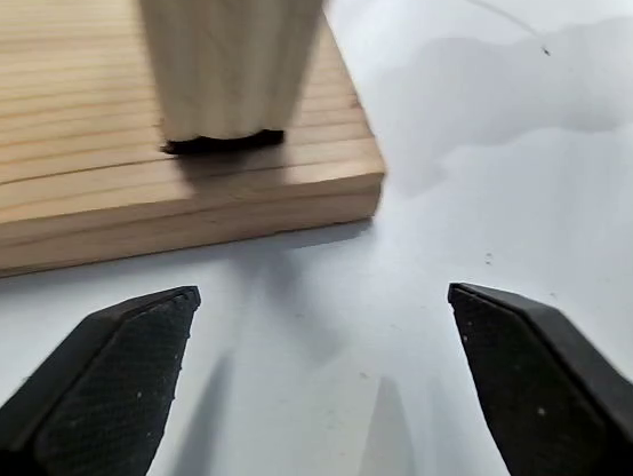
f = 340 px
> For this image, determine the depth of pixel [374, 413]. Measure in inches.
about 4.2 inches
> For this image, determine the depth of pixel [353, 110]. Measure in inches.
about 5.5 inches
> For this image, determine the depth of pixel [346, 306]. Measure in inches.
about 4.9 inches
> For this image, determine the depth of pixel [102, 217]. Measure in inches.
about 4.4 inches
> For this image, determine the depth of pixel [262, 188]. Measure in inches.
about 4.7 inches
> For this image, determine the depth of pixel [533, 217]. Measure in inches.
about 5.9 inches
